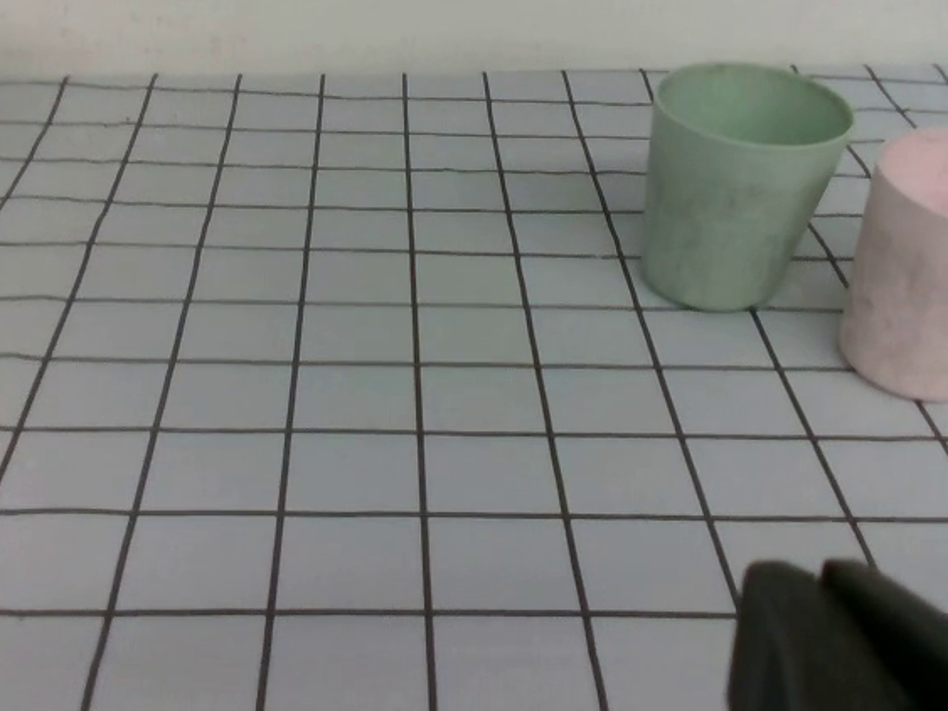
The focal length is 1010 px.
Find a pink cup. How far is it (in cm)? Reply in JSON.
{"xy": [906, 265], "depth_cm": 34.4}
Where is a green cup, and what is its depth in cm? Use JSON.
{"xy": [745, 184], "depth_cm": 35.9}
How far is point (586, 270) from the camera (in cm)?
41.9
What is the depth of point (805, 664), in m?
0.090
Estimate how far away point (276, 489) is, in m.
0.320
